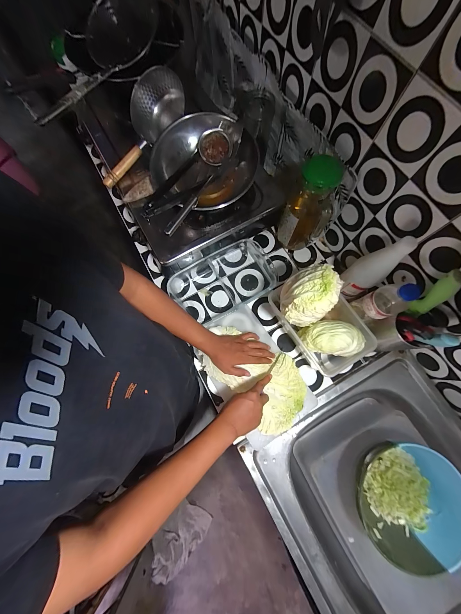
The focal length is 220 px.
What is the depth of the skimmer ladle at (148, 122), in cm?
57.2
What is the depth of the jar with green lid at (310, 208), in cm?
55.3
